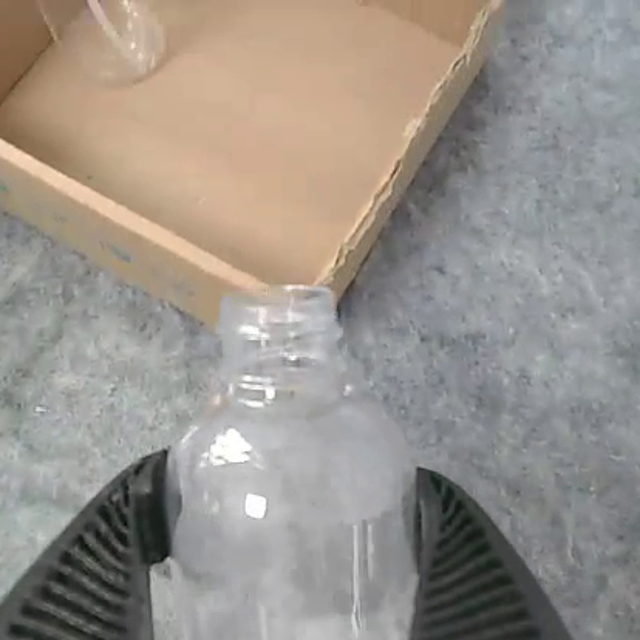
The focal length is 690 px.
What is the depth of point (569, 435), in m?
0.23
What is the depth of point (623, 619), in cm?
21.7
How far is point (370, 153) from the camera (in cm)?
26.9
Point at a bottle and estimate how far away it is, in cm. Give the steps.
Position in the image: (294, 475)
Edge pixels: (174, 517), (414, 513)
Apparent span = √((414 - 174)² + (517 - 513)²) = 240 px
Actual span ≈ 4.1 cm
Depth = focal length × actual span / apparent span = 690 × 4.1 / 240 = 11.8 cm
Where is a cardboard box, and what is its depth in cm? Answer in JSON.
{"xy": [252, 166], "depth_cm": 26.8}
